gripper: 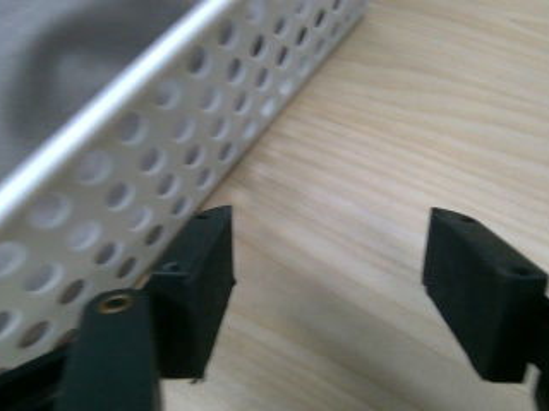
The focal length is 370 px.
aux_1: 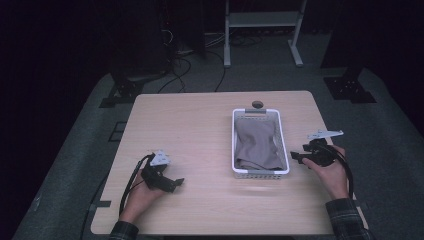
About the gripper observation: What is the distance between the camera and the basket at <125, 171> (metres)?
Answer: ~0.111 m
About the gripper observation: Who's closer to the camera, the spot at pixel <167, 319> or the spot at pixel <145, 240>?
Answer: the spot at pixel <167, 319>
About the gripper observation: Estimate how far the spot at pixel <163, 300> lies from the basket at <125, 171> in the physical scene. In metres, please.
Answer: ~0.055 m
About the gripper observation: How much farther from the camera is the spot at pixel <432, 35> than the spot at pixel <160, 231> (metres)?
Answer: ~0.054 m
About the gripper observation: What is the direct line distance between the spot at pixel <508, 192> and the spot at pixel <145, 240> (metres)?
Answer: ~0.144 m
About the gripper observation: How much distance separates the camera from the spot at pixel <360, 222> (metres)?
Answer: ~0.148 m
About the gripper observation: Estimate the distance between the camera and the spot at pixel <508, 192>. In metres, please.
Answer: ~0.148 m
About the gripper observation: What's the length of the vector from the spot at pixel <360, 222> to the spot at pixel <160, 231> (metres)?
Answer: ~0.077 m
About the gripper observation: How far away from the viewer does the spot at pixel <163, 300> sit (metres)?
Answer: ~0.069 m
